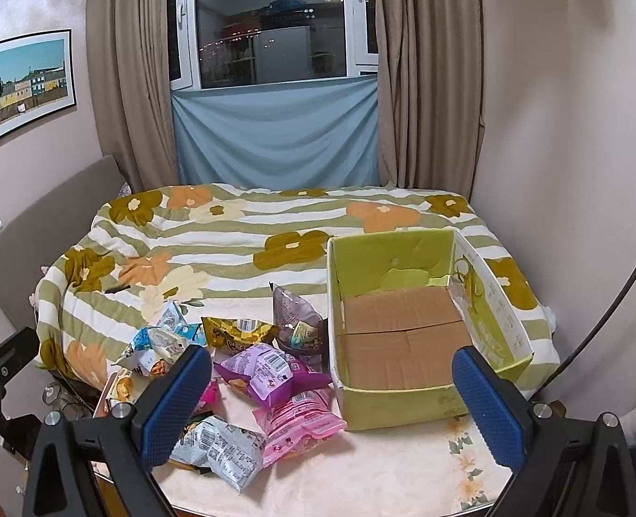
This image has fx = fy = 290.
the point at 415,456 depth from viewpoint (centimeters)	29.1
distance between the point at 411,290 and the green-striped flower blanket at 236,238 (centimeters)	75.6
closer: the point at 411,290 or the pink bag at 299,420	pink bag at 299,420
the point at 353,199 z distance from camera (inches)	51.3
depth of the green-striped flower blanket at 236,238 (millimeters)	1089
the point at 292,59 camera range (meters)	1.315
